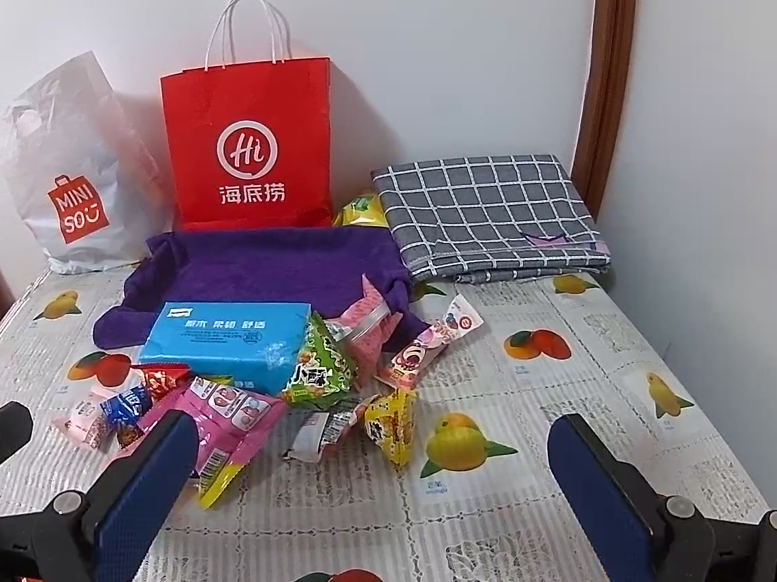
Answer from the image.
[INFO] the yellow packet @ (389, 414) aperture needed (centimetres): 3.7
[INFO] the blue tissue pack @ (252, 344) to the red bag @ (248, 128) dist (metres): 0.309
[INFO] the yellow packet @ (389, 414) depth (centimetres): 30.8
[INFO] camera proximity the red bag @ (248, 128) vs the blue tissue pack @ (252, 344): blue tissue pack
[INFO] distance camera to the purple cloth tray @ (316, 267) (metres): 0.563
